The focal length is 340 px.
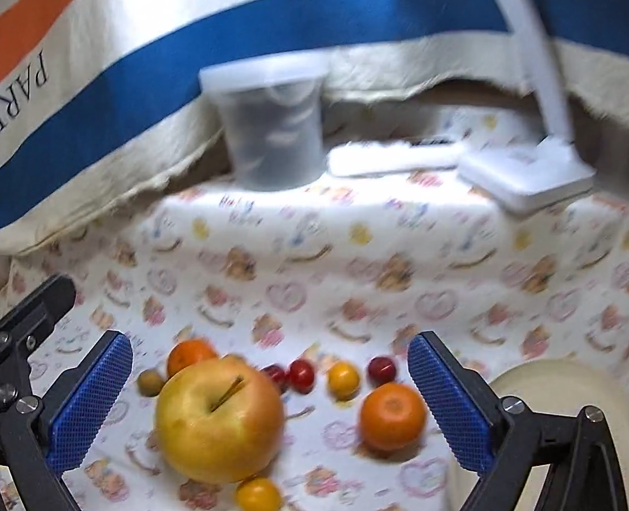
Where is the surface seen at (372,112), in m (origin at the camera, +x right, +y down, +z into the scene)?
(0.062, -0.144, 0.316)

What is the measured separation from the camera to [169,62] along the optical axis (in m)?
0.212

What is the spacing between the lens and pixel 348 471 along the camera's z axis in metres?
0.201

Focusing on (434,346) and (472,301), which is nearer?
(434,346)

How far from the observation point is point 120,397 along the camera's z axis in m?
0.252

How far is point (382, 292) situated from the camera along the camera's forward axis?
0.276 meters

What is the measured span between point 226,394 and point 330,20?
27.9 centimetres

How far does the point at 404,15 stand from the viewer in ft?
0.653

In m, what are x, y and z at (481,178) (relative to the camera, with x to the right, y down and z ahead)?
(0.130, -0.057, 0.229)

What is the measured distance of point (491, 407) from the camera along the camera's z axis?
0.231 ft

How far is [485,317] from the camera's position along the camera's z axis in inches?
10.63

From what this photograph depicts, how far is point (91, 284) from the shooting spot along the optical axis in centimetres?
34.1

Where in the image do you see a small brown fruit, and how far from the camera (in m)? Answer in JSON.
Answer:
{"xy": [151, 382], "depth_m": 0.252}

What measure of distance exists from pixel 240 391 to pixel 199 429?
3.5 cm

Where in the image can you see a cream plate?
(559, 392)

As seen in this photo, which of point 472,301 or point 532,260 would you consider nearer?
point 532,260

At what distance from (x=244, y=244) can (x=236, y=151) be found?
77mm

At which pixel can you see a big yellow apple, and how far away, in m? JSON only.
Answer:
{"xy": [219, 419], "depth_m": 0.172}

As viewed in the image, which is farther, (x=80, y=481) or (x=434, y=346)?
(x=80, y=481)

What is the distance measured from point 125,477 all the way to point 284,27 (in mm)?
401
